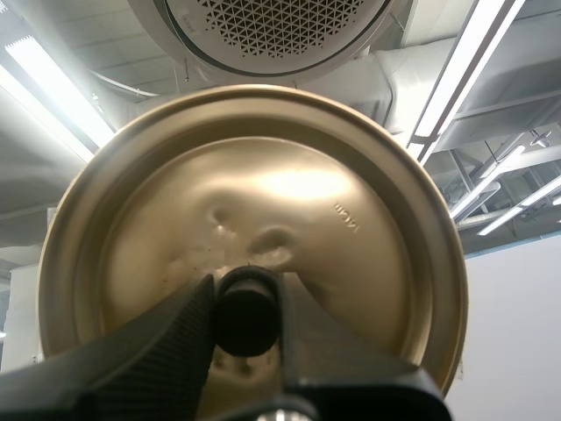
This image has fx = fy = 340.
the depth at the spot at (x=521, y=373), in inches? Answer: 19.7 inches
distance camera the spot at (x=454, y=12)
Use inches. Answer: 84.8 inches
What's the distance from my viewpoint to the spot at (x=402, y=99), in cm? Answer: 212.2 centimeters
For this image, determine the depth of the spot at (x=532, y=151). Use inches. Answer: 118.3 inches
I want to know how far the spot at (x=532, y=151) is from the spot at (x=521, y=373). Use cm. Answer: 320.2 centimeters
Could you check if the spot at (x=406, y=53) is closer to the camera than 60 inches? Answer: No
